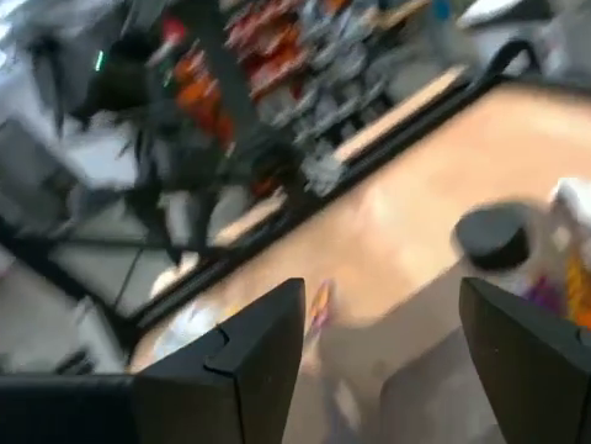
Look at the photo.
Measured from the fingertips, the dark-capped bottle @ x=493, y=234 is 0.152 m away.
